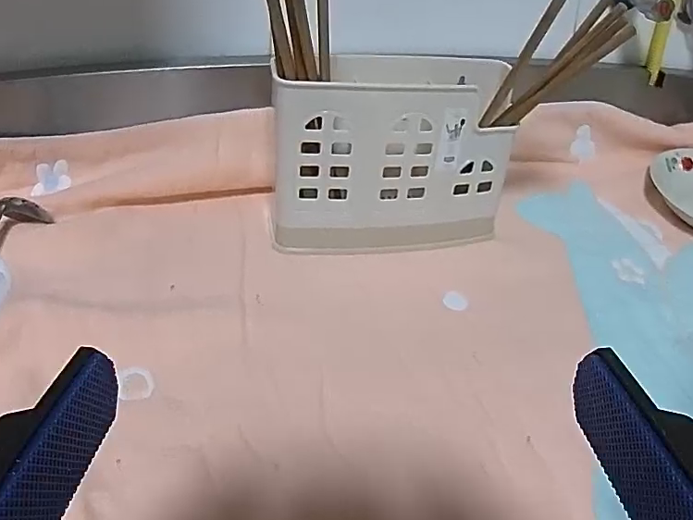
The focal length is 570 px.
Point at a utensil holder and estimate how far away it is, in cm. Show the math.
Position in the image: (388, 160)
Edges: (394, 55), (394, 249)
Size in pixels = 249 - 55 = 194 px
True size: about 15.6 cm
Depth = focal length * true size / size in pixels = 570 * 15.6 / 194 = 45.8 cm
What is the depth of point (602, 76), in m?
0.59
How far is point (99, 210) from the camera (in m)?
0.47
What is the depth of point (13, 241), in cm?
40.4
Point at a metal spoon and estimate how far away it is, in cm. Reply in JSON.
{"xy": [13, 206], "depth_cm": 41.0}
